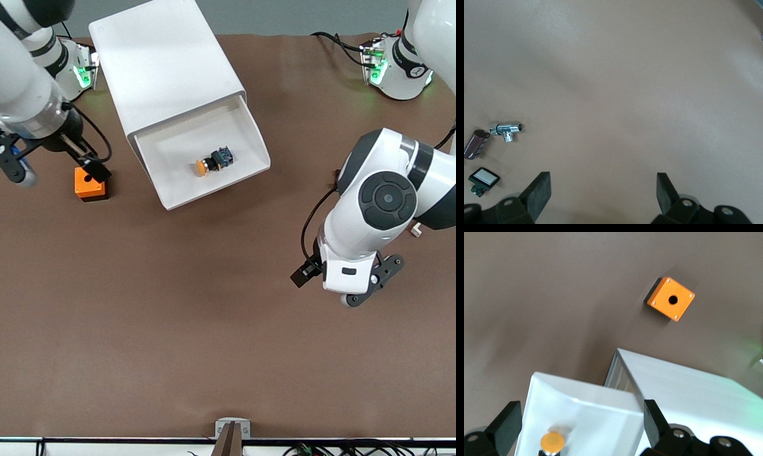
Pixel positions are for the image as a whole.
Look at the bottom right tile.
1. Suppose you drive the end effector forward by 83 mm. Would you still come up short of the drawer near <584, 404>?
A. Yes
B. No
A
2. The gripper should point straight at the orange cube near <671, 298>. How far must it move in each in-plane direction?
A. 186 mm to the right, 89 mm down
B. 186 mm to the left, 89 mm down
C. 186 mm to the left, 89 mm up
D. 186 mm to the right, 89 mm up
D
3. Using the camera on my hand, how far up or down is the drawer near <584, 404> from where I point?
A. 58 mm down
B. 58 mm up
A
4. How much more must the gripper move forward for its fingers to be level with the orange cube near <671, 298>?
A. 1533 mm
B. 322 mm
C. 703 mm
B
